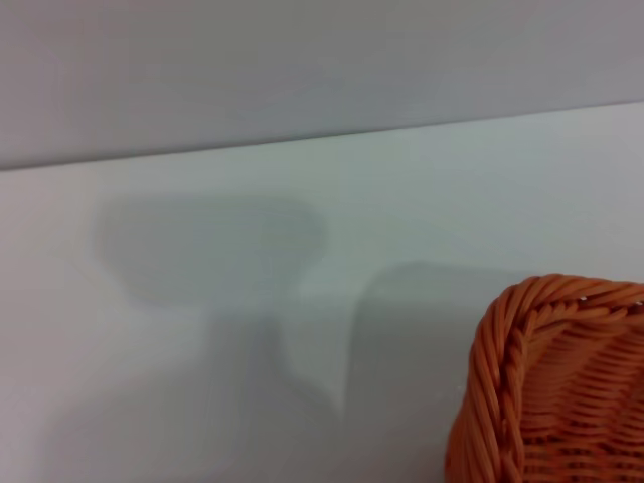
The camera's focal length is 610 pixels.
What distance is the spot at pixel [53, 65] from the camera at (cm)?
26.3 cm.
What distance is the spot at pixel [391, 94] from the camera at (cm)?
31.4 cm.
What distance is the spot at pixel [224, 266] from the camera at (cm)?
32.1 cm.
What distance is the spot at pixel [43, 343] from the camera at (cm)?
30.1 cm.
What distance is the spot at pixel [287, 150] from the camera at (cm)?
34.7 cm.
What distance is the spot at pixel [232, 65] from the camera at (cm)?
27.8 cm.
